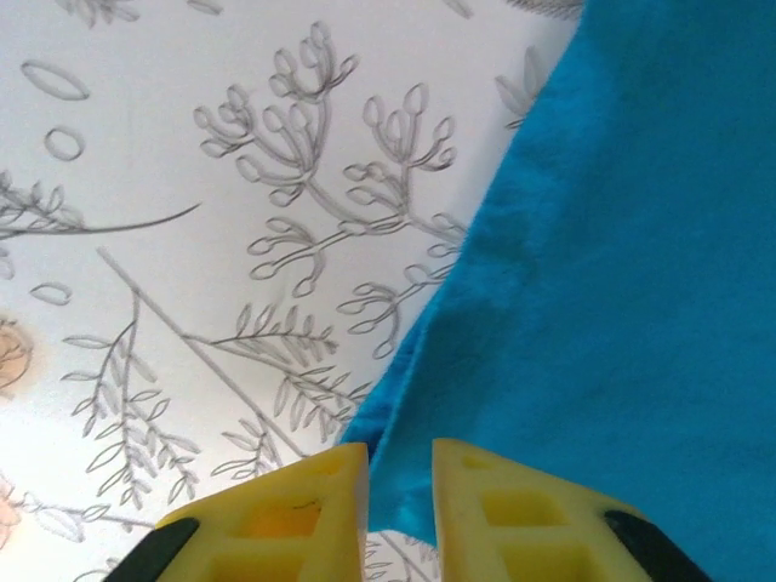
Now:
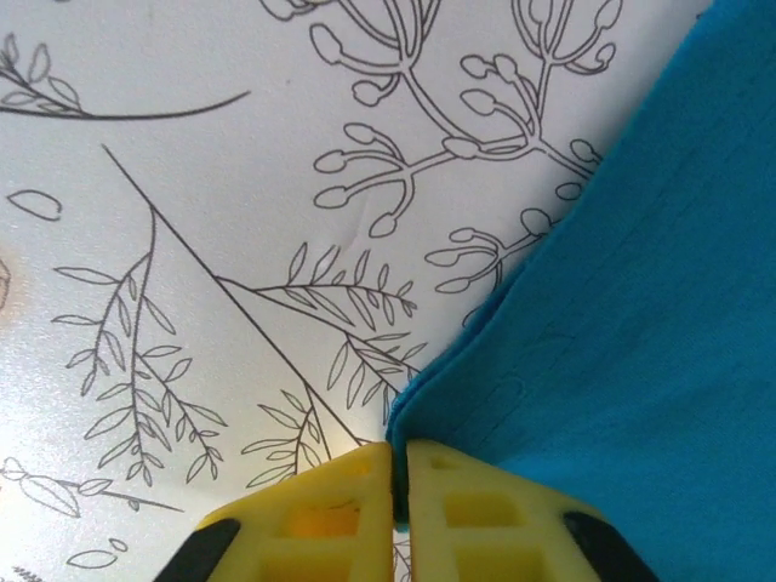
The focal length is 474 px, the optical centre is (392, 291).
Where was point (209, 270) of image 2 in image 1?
[177, 332]
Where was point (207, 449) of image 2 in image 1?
[184, 473]
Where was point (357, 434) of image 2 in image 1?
[302, 452]
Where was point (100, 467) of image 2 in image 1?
[98, 495]
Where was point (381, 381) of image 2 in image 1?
[316, 406]
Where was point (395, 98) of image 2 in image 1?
[301, 199]
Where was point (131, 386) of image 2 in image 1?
[122, 425]
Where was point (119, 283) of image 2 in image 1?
[111, 346]
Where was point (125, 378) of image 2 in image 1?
[117, 420]
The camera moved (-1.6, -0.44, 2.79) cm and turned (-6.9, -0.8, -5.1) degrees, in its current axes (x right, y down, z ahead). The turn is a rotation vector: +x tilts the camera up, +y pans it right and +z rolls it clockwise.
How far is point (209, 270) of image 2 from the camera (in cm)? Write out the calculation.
Match in image 1: (177, 332)
Lens distortion: small
Without the rotation = (177, 332) rotated by (6.9, 0.8, 5.1) degrees = (185, 256)
Shift in x = 185 − 209 = -24 px
Pixels from centre = 185 − 392 = -207 px
Depth = (focal length × move right − pixels from centre × move ahead) / shift = (474 × (-1.6) − (-207) × 2.79) / (-24) = (-758.4 − (-577.53)) / (-24) = -180.87 / (-24) = 7.5 cm
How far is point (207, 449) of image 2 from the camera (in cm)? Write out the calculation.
Match in image 1: (184, 473)
Lens distortion: small
Without the rotation = (184, 473) rotated by (6.9, 0.8, 5.1) degrees = (187, 391)
Shift in y = 391 − 449 = -58 px
Pixels from centre = 391 − 291 = 100 px
Depth = (focal length × move down − pixels from centre × move ahead) / shift = (474 × (-0.44) − 100 × 2.79) / (-58) = (-208.56 − 279) / (-58) = -487.56 / (-58) = 8.4 cm
